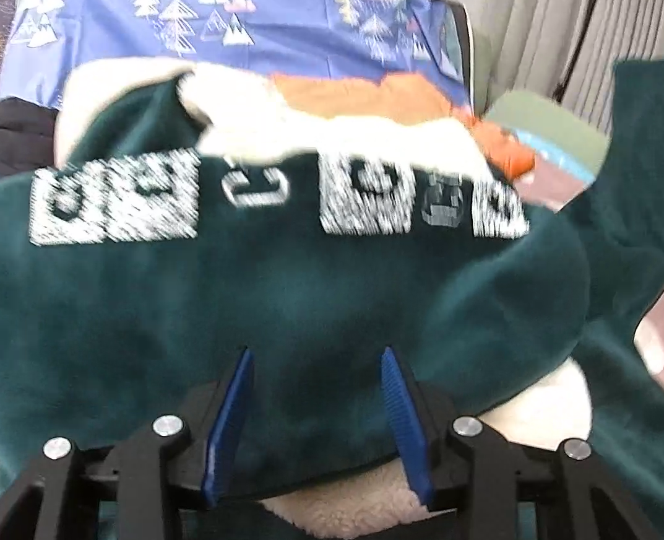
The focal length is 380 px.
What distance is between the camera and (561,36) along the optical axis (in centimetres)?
101.7

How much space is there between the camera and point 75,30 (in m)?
0.694

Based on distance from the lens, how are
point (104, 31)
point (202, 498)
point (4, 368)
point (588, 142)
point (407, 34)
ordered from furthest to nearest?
point (407, 34), point (588, 142), point (104, 31), point (4, 368), point (202, 498)

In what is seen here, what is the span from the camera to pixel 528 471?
63 mm

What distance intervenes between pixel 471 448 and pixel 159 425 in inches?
2.54

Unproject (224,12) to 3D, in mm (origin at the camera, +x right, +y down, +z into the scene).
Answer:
(-288, -705, 844)

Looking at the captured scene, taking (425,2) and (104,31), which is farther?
(425,2)

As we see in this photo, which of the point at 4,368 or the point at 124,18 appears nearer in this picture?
the point at 4,368

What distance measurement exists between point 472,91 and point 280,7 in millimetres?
728

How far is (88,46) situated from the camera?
2.379ft

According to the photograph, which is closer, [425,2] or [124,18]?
[124,18]

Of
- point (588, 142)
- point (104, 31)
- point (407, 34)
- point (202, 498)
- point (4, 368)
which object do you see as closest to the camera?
point (202, 498)

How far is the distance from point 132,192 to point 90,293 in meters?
0.048

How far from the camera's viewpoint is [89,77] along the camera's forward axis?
0.818 feet

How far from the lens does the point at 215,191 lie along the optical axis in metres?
0.155

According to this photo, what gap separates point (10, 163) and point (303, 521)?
294 mm

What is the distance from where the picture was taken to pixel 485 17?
1303mm

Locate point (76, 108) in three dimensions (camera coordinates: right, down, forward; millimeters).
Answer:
(-199, -126, 231)

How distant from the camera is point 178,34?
2.682 feet

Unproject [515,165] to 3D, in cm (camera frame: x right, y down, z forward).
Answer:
(20.6, -11.6, 38.4)

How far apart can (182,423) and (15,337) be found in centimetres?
11.6

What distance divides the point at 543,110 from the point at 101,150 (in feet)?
4.185

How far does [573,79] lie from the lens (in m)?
1.023
